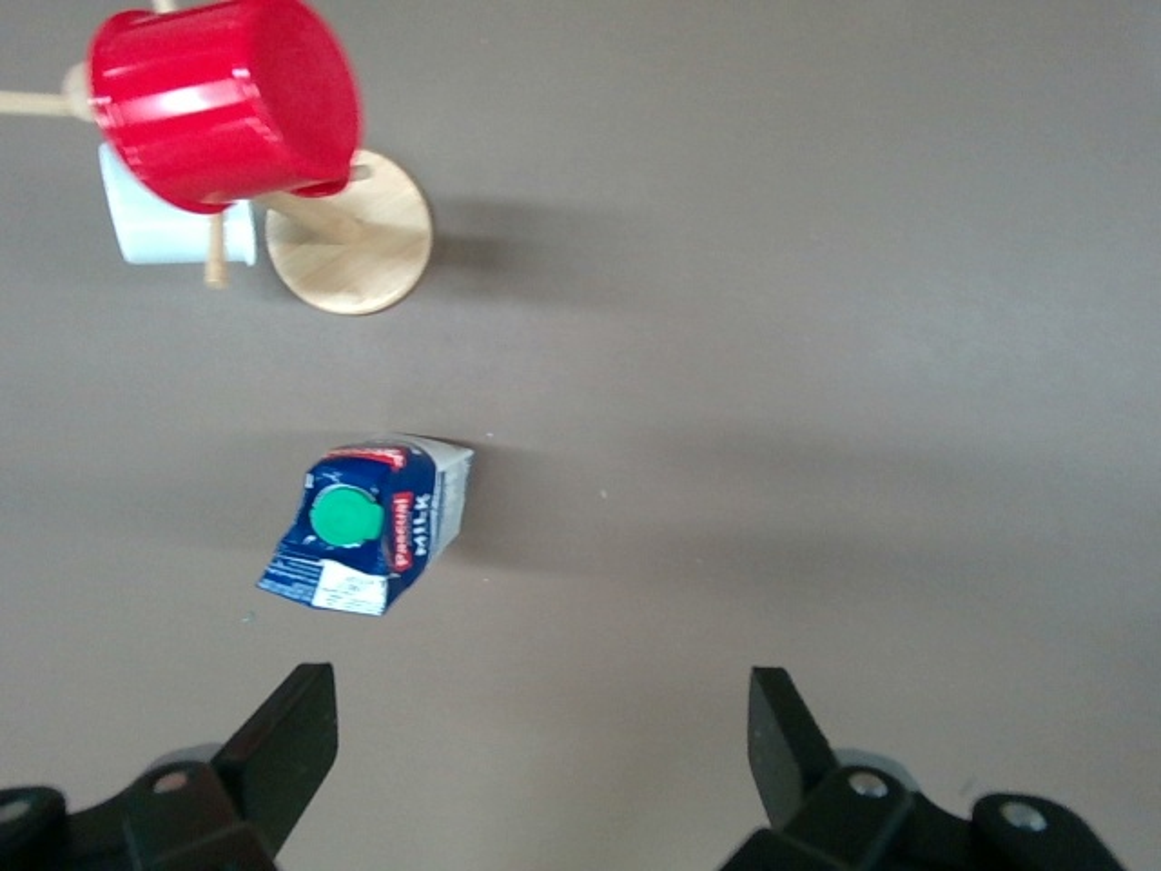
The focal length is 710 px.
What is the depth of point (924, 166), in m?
0.54
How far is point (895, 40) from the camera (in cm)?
53.1
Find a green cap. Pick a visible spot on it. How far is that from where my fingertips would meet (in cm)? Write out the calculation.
Where the fingertips would meet: pixel (542, 709), depth ≈ 16.4 cm
Green cap: pixel (345, 512), depth ≈ 37.1 cm
Ahead = object depth - fingertip depth = 37.1 - 16.4 = 20.7 cm
Right of the fingertips ≈ -11.7 cm
Down from the fingertips ≈ -2.6 cm
Straight-line distance = √(ahead² + right² + down²) = √(20.7² + (-11.7)² + (-2.6)²) = 23.9 cm
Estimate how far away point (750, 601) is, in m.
0.58
